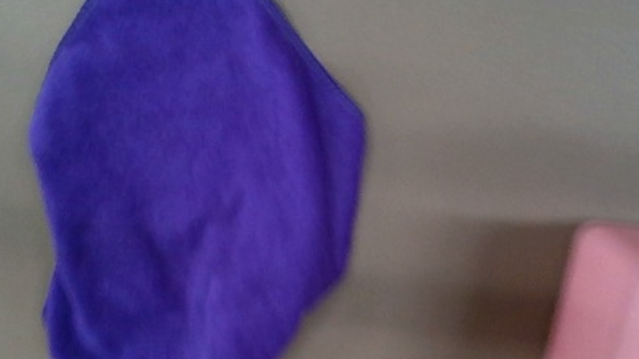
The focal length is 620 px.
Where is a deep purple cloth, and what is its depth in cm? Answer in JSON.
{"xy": [197, 143], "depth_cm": 35.3}
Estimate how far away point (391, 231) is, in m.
0.37
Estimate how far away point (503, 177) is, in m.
0.35
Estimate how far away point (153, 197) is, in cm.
36.1
